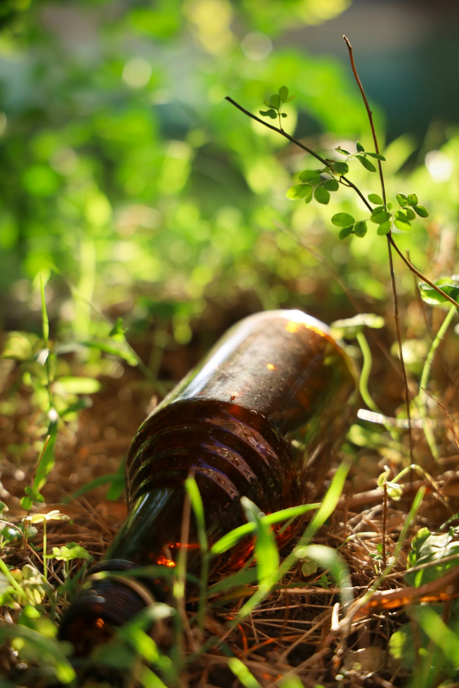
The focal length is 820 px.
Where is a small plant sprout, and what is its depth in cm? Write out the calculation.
Location: (277, 105)
Edge pixels: (270, 117), (286, 86)
Size in the image = sqrt((286 - 270)^2 + (117 - 86)^2) = 35 px
Actual size ≈ 1.4 cm
Distance from the camera = focal length * actual size / size in the image = 820 * 1.4 / 35 = 32.8 cm
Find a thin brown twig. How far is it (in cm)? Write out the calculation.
Location: (391, 252)
Edge pixels: (346, 39), (412, 462)
Size in the image = sqrt((412 - 346)^2 + (462 - 39)^2) = 428 px
Actual size ≈ 17.5 cm
Distance from the camera = focal length * actual size / size in the image = 820 * 17.5 / 428 = 33.5 cm
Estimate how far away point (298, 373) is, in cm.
36.9
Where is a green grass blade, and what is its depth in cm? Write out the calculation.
Location: (252, 527)
Edge pixels: (211, 549), (318, 503)
Size in the image = sqrt((318 - 211)^2 + (549 - 503)^2) = 116 px
Actual size ≈ 4.0 cm
Distance from the camera = focal length * actual size / size in the image = 820 * 4.0 / 116 = 28.3 cm
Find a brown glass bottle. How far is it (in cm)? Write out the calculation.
Location: (227, 450)
Edge pixels: (67, 638), (326, 327)
Size in the image = sqrt((326 - 67)^2 + (638 - 327)^2) = 405 px
Actual size ≈ 16.5 cm
Distance from the camera = focal length * actual size / size in the image = 820 * 16.5 / 405 = 33.4 cm
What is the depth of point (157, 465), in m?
0.326
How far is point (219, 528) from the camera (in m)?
0.313
